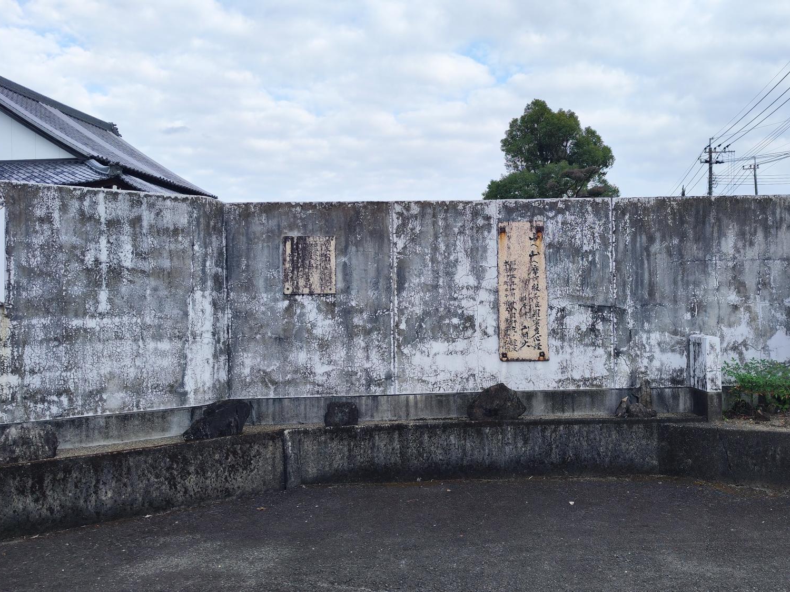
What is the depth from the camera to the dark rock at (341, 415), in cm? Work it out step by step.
Edge pixels: (324, 414), (358, 414)
Actual span across the view ≈ 36.8 cm
Span in the image = 358 − 324 = 34 px
Focal length ≈ 630 px
Distance from the camera = focal length × actual span / span in the image = 630 × 36.8 / 34 = 681.9 cm
